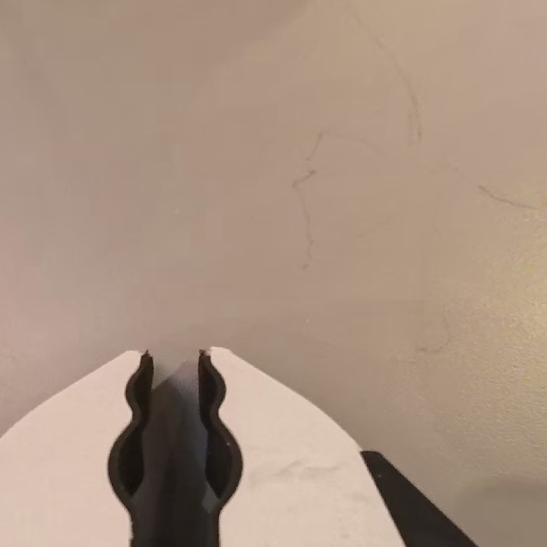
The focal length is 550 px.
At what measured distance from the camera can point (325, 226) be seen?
0.536 ft

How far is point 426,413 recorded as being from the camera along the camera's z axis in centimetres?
14.5

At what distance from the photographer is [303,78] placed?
0.181m

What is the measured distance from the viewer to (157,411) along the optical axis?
137mm

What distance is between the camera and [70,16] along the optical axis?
7.19 inches

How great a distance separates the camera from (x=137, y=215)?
15.9cm

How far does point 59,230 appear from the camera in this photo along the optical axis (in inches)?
6.08

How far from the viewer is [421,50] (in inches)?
7.42

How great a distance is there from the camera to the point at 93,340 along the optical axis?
14.3 cm
